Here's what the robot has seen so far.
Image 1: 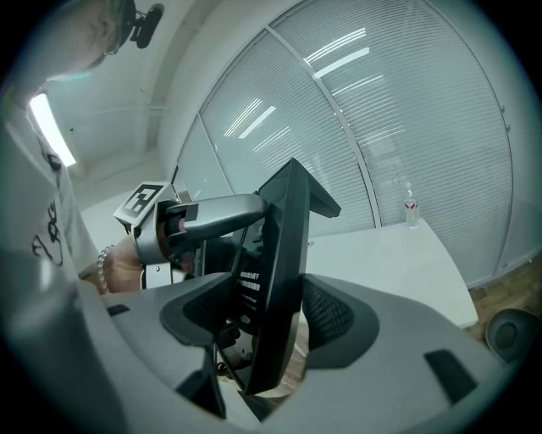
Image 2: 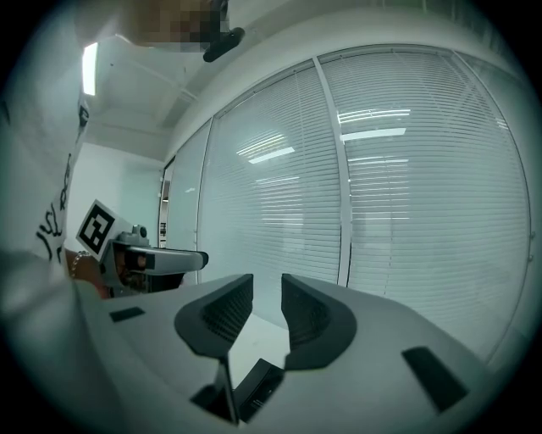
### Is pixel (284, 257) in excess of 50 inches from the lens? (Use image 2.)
nope

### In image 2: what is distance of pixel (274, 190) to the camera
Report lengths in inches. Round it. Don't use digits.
twenty-four inches

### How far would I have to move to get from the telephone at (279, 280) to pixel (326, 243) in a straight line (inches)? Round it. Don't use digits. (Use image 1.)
thirty-one inches

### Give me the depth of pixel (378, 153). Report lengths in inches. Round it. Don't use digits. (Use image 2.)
fifteen inches

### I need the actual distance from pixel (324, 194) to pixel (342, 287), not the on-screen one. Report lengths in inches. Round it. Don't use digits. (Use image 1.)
four inches

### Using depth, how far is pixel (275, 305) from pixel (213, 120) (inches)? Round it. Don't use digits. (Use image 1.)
fifty-nine inches

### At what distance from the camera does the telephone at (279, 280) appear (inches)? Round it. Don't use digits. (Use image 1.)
four inches

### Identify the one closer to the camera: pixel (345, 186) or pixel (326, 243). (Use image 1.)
pixel (345, 186)

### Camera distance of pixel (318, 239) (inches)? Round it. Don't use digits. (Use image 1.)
thirty-five inches

